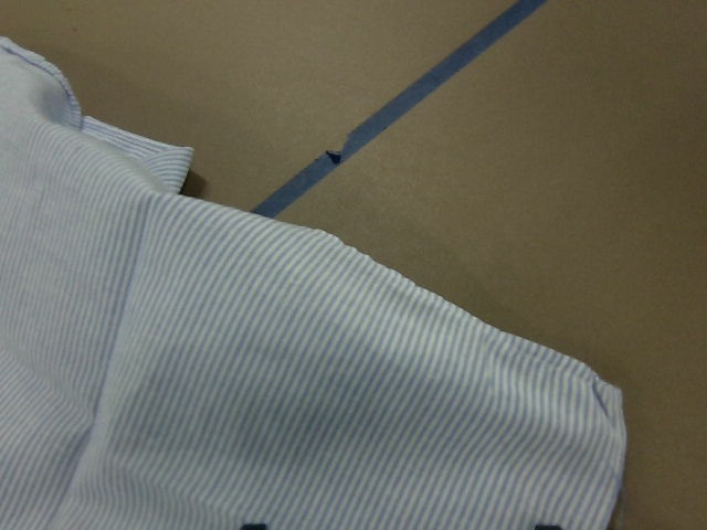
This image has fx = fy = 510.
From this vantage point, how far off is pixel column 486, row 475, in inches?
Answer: 5.7 in
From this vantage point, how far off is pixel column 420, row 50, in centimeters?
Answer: 23.6 cm
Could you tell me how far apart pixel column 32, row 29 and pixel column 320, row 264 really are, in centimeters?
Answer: 27.8 cm
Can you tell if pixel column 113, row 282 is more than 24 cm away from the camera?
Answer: nope
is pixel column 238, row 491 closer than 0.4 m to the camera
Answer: yep
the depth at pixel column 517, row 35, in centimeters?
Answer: 22.7 cm
